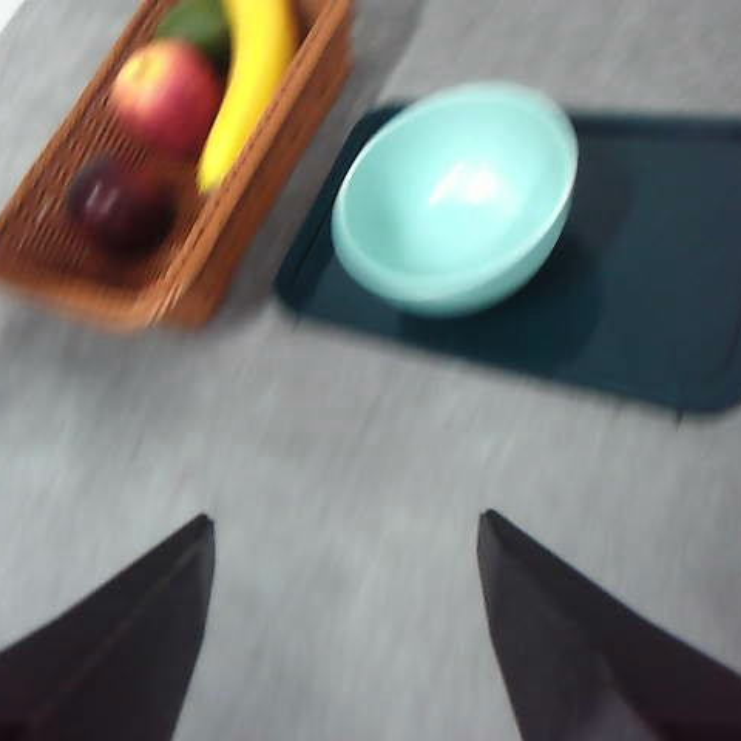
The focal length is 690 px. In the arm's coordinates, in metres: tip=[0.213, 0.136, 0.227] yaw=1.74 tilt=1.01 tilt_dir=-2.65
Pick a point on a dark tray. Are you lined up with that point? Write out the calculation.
Dark tray: at (655, 300)
Spot straight below the gripper: (569, 692)
Gap right in the image ≈ 0.069 m
Gap up in the image ≈ 0.168 m
Image right, in the arm's axes = (cos(yaw), sin(yaw)) = (cos(1.74), sin(1.74)) = (-0.168, 0.986)
Image up, in the arm's axes = (-sin(yaw), cos(yaw)) = (-0.986, -0.168)
Move = gap right × image right + gap up × image up = 0.069 × (-0.168, 0.986) + 0.168 × (-0.986, -0.168) = (-0.177, 0.040) m
New position = tip + move = (0.213, 0.136) + (-0.177, 0.040) = (0.036, 0.176) m
Distance to move = √((-0.177)² + 0.040²) = 0.181 m
Lined up (within 0.02 m)? 0.181 ≥ 0.02, so no
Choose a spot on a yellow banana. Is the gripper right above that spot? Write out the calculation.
Yellow banana: at (263, 23)
Spot straight below the gripper: (569, 692)
Gap right in the image ≈ -0.122 m
Gap up in the image ≈ 0.412 m
Image right, in the arm's axes = (cos(yaw), sin(yaw)) = (cos(1.74), sin(1.74)) = (-0.168, 0.986)
Image up, in the arm's axes = (-sin(yaw), cos(yaw)) = (-0.986, -0.168)
Move = gap right × image right + gap up × image up = -0.122 × (-0.168, 0.986) + 0.412 × (-0.986, -0.168) = (-0.386, -0.190) m
New position = tip + move = (0.213, 0.136) + (-0.386, -0.190) = (-0.173, -0.054) m
Distance to move = √((-0.386)² + (-0.190)²) = 0.430 m
Lined up (within 0.02 m)? 0.430 ≥ 0.02, so no
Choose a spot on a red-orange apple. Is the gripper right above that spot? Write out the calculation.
Red-orange apple: at (167, 91)
Spot straight below the gripper: (569, 692)
Gap right in the image ≈ -0.190 m
Gap up in the image ≈ 0.369 m
Image right, in the arm's axes = (cos(yaw), sin(yaw)) = (cos(1.74), sin(1.74)) = (-0.168, 0.986)
Image up, in the arm's axes = (-sin(yaw), cos(yaw)) = (-0.986, -0.168)
Move = gap right × image right + gap up × image up = -0.190 × (-0.168, 0.986) + 0.369 × (-0.986, -0.168) = (-0.332, -0.249) m
New position = tip + move = (0.213, 0.136) + (-0.332, -0.249) = (-0.119, -0.113) m
Distance to move = √((-0.332)² + (-0.249)²) = 0.415 m
Lined up (within 0.02 m)? 0.415 ≥ 0.02, so no
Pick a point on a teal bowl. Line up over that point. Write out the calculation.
Teal bowl: at (451, 204)
Spot straight below the gripper: (569, 692)
Gap right in the image ≈ -0.021 m
Gap up in the image ≈ 0.254 m
Image right, in the arm's axes = (cos(yaw), sin(yaw)) = (cos(1.74), sin(1.74)) = (-0.168, 0.986)
Image up, in the arm's axes = (-sin(yaw), cos(yaw)) = (-0.986, -0.168)
Move = gap right × image right + gap up × image up = -0.021 × (-0.168, 0.986) + 0.254 × (-0.986, -0.168) = (-0.247, -0.063) m
New position = tip + move = (0.213, 0.136) + (-0.247, -0.063) = (-0.034, 0.073) m
Distance to move = √((-0.247)² + (-0.063)²) = 0.255 m
Lined up before moving (within 0.02 m)? 0.255 ≥ 0.02, so no
